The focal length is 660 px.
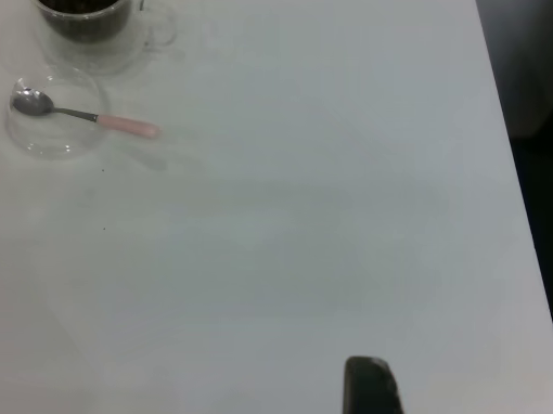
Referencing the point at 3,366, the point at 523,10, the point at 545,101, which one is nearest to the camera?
the point at 3,366

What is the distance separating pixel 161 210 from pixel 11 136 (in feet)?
0.466

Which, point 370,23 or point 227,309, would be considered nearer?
point 227,309

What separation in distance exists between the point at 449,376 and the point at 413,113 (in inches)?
9.08

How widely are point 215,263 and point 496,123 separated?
27.6 cm

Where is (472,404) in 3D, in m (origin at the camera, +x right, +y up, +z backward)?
(0.134, -0.136, -0.458)

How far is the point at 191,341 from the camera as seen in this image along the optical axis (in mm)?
463

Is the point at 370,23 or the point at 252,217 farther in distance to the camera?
the point at 370,23

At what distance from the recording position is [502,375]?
471 millimetres

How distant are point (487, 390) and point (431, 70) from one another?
288mm

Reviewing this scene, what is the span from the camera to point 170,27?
1.996 ft

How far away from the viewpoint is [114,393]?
441mm

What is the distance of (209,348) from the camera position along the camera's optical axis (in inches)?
18.20

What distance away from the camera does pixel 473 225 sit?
52.9 centimetres

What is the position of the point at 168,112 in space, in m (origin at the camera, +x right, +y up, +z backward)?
(-0.092, 0.081, -0.562)

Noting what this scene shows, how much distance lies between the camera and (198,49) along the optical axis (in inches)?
23.56

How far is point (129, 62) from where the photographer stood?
0.585 metres

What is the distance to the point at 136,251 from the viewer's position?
19.47 inches

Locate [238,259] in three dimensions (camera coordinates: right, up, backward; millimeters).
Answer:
(-29, -40, -498)

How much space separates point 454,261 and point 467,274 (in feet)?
0.044

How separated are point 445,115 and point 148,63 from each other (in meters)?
0.264

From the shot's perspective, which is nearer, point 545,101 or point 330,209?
point 330,209

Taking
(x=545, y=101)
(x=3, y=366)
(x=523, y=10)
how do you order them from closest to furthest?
(x=3, y=366) → (x=523, y=10) → (x=545, y=101)
